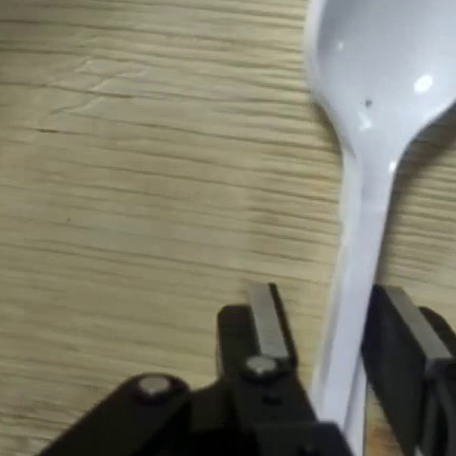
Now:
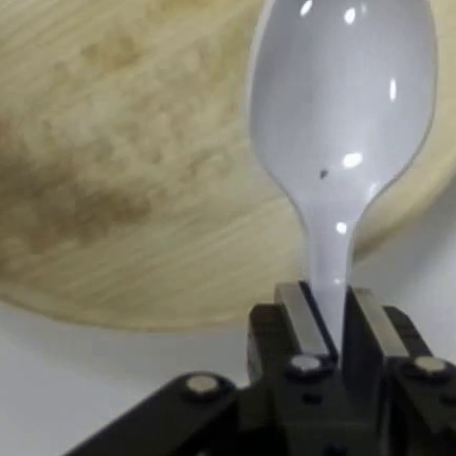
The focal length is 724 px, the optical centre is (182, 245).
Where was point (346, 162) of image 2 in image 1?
moved
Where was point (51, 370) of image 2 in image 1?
out of view
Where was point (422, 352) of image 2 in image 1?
on the gripper
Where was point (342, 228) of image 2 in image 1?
moved
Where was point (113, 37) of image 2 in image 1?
out of view
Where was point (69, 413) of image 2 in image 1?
out of view
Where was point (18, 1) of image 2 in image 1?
hidden
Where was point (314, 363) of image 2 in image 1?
on the gripper
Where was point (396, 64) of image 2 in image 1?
moved
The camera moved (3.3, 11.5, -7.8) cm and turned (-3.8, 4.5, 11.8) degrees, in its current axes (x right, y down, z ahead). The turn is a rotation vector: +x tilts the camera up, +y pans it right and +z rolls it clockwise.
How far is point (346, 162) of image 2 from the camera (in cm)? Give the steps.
Match in image 1: it moved, so can't triangulate
Depth ≈ 16.5 cm
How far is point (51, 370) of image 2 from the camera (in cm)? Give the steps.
Match in image 1: out of view, so can't triangulate
Depth ≈ 31.2 cm
